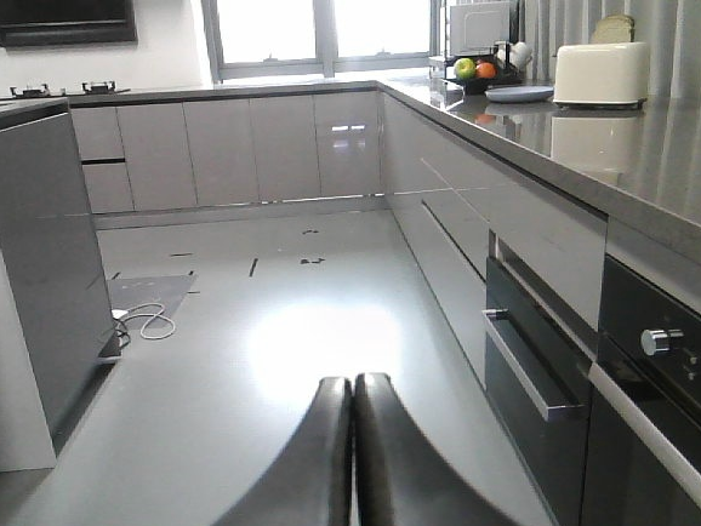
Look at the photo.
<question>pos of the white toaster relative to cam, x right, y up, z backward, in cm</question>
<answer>(62.5, 48.1, -152.5)</answer>
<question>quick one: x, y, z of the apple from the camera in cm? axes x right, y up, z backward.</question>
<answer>(42.6, 73.9, -222.3)</answer>
